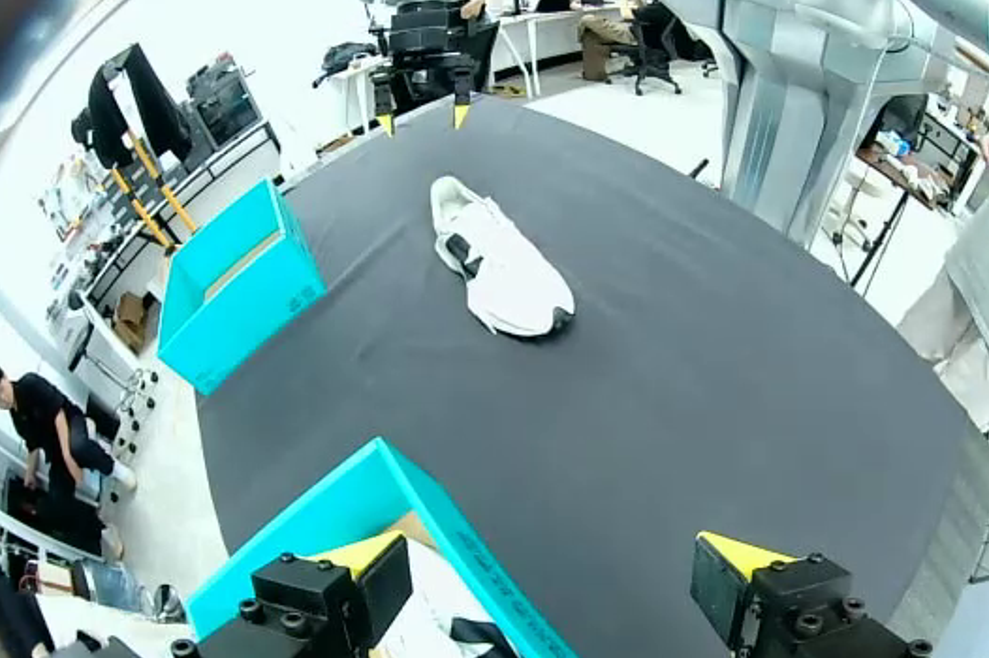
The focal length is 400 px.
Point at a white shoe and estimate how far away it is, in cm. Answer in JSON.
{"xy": [516, 294], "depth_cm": 45.5}
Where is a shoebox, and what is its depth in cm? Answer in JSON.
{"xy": [245, 275], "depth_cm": 44.0}
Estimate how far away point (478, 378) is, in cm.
47.1
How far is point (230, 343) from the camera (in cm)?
48.7
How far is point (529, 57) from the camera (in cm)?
283.9
